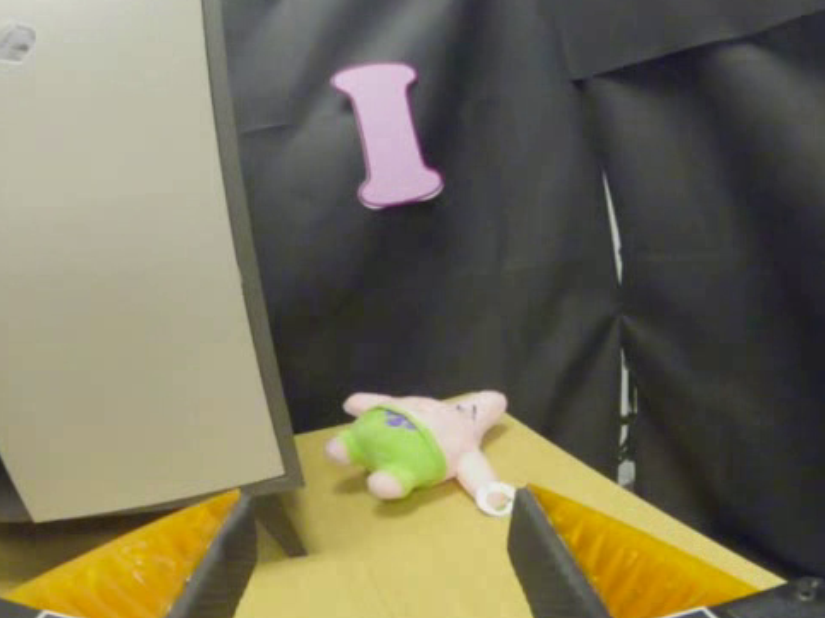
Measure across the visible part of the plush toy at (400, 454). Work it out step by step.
Actual size ≈ 20.2 cm
Opposite edges: (328, 455), (482, 453)
Size in pixels = √((482 - 328)² + (455 - 453)²) = 154 px
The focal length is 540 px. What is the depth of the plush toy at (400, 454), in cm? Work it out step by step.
Depth = focal length × actual size / size in pixels = 540 × 20.2 / 154 = 70.8 cm
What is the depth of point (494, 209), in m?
1.036
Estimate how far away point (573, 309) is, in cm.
108.7
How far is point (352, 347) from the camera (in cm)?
99.0
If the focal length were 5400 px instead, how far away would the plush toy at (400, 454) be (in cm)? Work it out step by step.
Depth = focal length × actual size / size in pixels = 5400 × 20.2 / 154 = 708.3 cm
